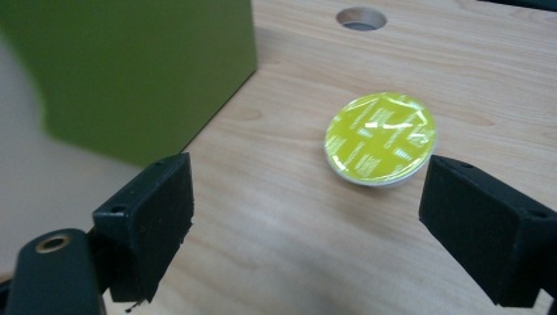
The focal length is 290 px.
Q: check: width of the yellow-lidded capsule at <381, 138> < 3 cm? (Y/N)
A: N
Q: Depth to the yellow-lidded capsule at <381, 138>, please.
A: 16 cm
